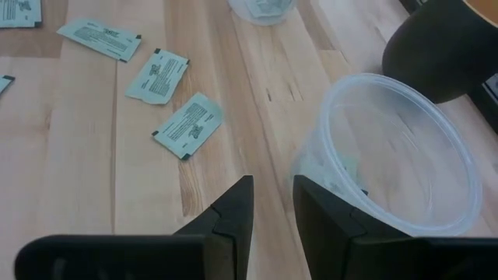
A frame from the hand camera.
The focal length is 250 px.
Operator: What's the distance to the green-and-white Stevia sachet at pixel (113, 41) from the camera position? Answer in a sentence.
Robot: The distance between the lens and the green-and-white Stevia sachet at pixel (113, 41) is 9.2 inches.
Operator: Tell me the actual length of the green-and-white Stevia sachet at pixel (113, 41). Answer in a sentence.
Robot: The maximum extent of the green-and-white Stevia sachet at pixel (113, 41) is roughly 2.6 inches.
